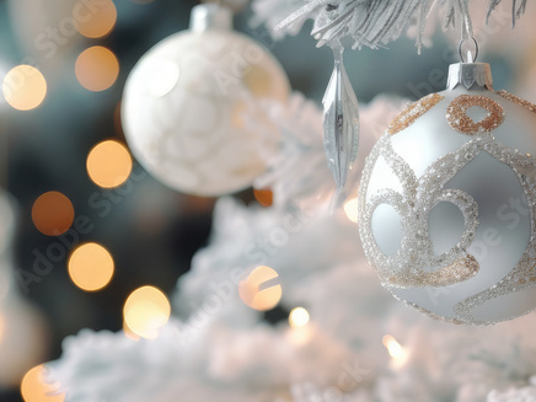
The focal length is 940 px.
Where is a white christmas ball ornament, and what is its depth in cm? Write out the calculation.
Position in the image: (473, 203)
Endpoints: (466, 63), (483, 321)
Apparent span = sqrt((483 - 466)^2 + (321 - 63)^2) = 259 px
True span: about 9.0 cm
Depth = focal length * true span / apparent span = 940 * 9.0 / 259 = 32.7 cm
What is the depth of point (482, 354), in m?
0.455
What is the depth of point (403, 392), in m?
0.467
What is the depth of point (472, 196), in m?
0.321
